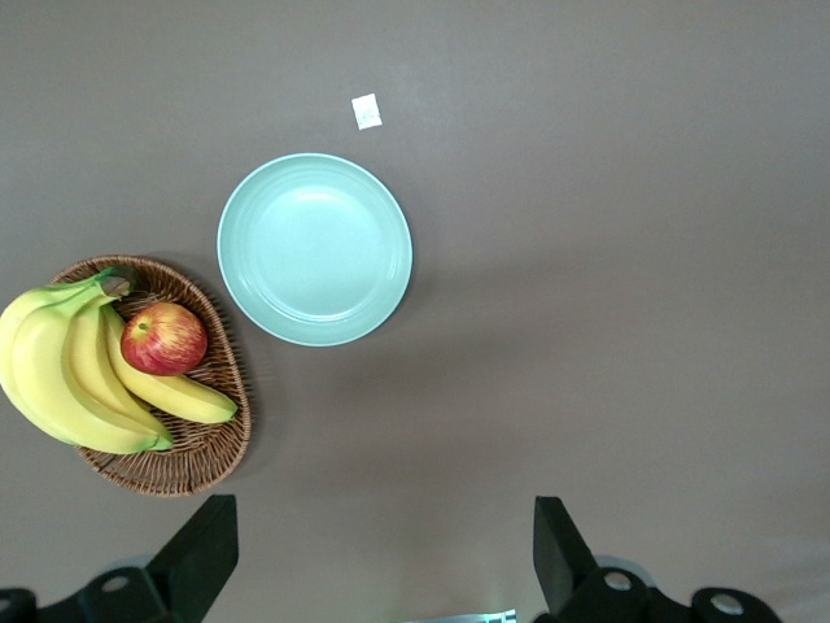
Suppose two copies of the apple slid sideways at the same speed in opposite directions. Which way, right or left, is the one that exits the photo first going?
[a] left
[b] right
[a]
During a left-to-right gripper sweep in the camera's view, is the apple reached before or after the gripper's present spot?
[a] after
[b] before
[b]
